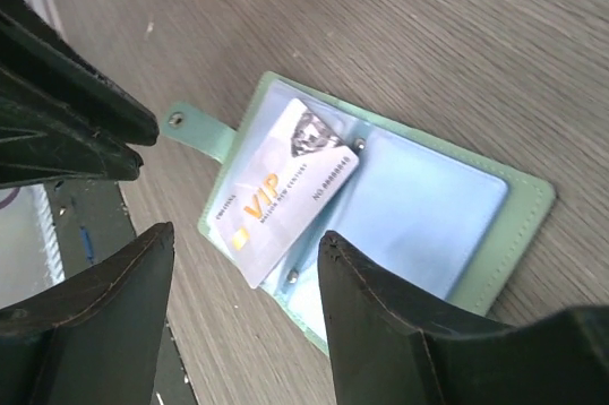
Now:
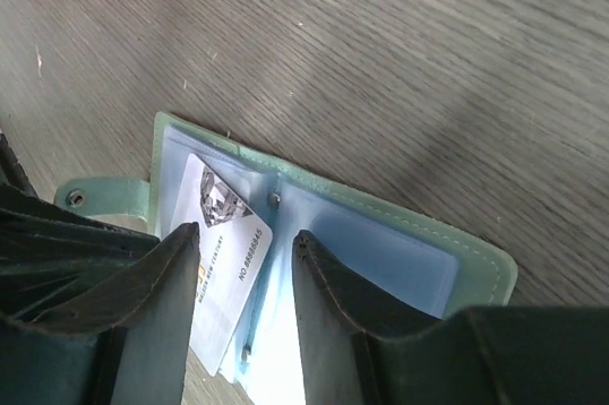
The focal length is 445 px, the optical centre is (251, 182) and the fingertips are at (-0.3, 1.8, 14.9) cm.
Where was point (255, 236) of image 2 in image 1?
[341, 162]
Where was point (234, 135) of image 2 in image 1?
[332, 94]
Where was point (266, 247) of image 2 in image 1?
[349, 171]
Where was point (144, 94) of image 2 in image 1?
[252, 59]
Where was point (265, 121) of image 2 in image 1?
[363, 85]
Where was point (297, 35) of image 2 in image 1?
[408, 24]
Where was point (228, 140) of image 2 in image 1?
[328, 95]
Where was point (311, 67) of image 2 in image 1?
[415, 47]
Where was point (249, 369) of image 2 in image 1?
[292, 289]
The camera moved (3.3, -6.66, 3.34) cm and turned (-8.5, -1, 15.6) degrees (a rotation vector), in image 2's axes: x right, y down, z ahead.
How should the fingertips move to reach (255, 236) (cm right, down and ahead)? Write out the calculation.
Same point in image 1: (341, 162)
Lens distortion: small
Without the rotation = (341, 162) rotated by (8.5, 1, -15.6) degrees = (333, 70)
Disparity in y = 70 - 236 = -166 px
Pixels from centre = 70 - 182 = -112 px
Depth = (focal length · move down - pixels from centre · move ahead) / disparity = (445 · (-6.66) - (-112) · 3.34) / (-166) = (-2963.7 - (-374.08)) / (-166) = -2589.62 / (-166) = 15.6 cm
Right of the camera = (x - centre x) · depth / focal length = (255 - 251) · 15.6 / 445 = 0.1 cm
Down from the camera = (y - centre y) · depth / focal length = (236 - 182) · 15.6 / 445 = 1.9 cm
Offset = (right, down, depth) - fingertips = (0.1, 1.9, 15.6) - (-0.3, 1.8, 14.9) = (0.4, 0.1, 0.7) cm
Between the fingers? yes
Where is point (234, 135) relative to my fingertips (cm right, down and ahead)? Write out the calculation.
Same point in image 1: (332, 94)
Lens distortion: small
Without the rotation = (332, 94) rotated by (8.5, 1, -15.6) degrees = (307, 2)
Disparity in y = 2 - 135 = -133 px
Pixels from centre = 2 - 182 = -180 px
Depth = (focal length · move down - pixels from centre · move ahead) / disparity = (445 · (-6.66) - (-180) · 3.34) / (-133) = (-2963.7 - (-601.2)) / (-133) = -2362.5 / (-133) = 17.8 cm
Right of the camera = (x - centre x) · depth / focal length = (234 - 251) · 17.8 / 445 = -0.7 cm
Down from the camera = (y - centre y) · depth / focal length = (135 - 182) · 17.8 / 445 = -1.9 cm
Offset = (right, down, depth) - fingertips = (-0.7, -1.9, 17.8) - (-0.3, 1.8, 14.9) = (-0.4, -3.7, 2.9) cm
Between the fingers? no
